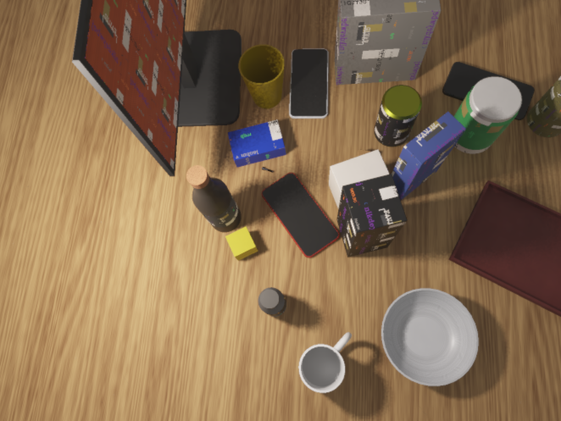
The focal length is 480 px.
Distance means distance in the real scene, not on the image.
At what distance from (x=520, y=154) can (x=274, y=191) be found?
459mm

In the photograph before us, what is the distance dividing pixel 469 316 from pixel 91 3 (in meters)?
0.695

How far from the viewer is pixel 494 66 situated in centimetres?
94.6

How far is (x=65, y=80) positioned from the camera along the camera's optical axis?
1.008 metres

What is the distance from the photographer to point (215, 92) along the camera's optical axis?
96.2cm

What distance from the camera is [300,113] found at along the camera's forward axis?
36.94 inches

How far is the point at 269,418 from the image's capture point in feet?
2.625

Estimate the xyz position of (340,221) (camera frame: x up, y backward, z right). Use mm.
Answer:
(-19, -836, 104)

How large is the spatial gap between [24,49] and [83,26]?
70.1cm

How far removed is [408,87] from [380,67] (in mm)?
112

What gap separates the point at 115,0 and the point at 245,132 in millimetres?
391

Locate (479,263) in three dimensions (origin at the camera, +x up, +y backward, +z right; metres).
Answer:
(-0.091, -0.843, 0.345)

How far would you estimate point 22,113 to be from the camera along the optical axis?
3.258 ft

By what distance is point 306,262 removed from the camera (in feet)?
2.843

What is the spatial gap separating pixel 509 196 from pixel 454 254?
0.505 ft

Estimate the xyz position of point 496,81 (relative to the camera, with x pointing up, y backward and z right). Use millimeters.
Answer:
(209, -784, 350)

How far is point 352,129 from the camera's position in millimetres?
931

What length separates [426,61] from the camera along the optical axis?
0.959m
